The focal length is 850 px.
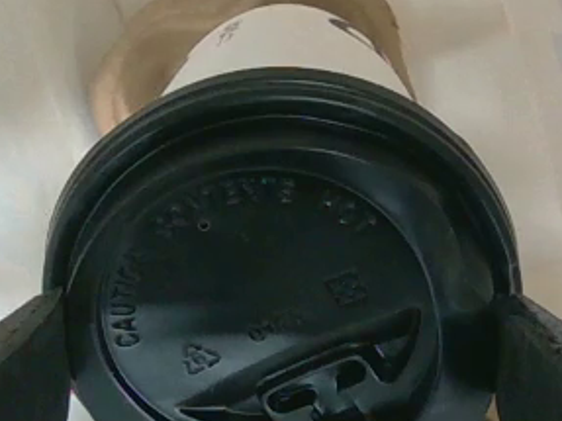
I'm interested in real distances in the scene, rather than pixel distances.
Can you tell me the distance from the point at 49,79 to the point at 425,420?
0.746 feet

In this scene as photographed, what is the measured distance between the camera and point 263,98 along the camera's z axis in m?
0.136

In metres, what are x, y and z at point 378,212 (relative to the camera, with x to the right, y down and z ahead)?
(0.016, 0.000, 0.137)

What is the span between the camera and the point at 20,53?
320 mm

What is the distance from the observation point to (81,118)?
332 mm

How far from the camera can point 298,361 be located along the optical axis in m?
0.148

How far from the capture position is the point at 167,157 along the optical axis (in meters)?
0.136

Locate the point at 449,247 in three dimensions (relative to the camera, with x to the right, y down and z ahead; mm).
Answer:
(28, 6, 139)

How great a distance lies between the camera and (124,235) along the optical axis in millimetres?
139

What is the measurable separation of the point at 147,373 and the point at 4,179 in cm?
19.2

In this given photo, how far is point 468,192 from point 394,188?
0.013 meters

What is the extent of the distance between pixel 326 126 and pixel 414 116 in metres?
0.015

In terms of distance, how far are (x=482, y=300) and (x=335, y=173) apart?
0.111ft

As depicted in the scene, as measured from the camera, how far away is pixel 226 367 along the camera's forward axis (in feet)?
0.488

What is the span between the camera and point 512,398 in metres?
0.133

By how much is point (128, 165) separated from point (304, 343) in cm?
4.3

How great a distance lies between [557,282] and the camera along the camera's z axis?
315 mm

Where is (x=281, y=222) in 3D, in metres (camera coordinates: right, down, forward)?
(0.000, 0.002, 0.138)
